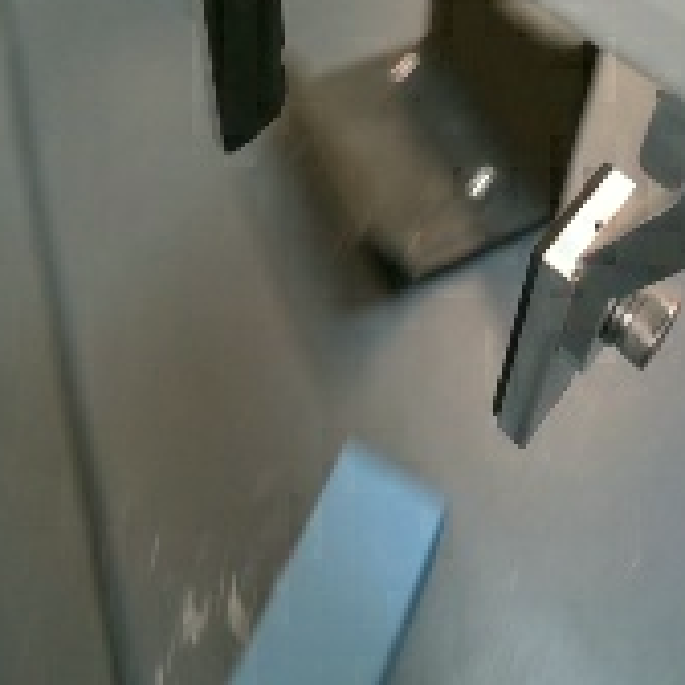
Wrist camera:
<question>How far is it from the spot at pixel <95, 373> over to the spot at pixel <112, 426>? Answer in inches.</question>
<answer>0.9 in</answer>
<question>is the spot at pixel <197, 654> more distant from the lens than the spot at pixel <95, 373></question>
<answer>no</answer>
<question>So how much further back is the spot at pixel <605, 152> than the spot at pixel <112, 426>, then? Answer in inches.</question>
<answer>3.1 in</answer>
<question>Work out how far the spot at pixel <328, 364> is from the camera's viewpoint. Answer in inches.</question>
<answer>10.3 in</answer>
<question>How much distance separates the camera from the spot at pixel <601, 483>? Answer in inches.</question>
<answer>9.2 in</answer>
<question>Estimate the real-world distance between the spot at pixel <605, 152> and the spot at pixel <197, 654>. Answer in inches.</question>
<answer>10.4 in</answer>
